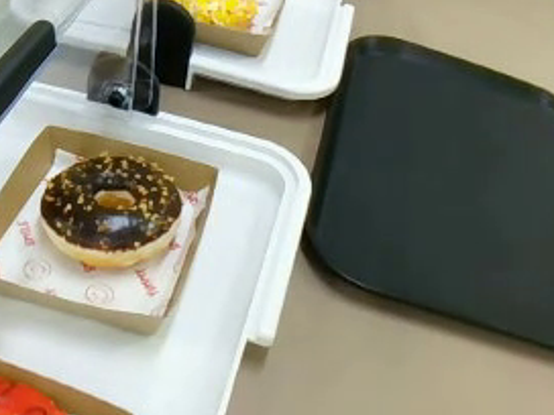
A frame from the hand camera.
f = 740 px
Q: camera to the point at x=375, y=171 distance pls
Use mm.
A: 604
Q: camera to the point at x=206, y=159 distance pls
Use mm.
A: 552
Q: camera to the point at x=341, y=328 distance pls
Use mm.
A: 483
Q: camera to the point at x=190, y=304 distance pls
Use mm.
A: 465
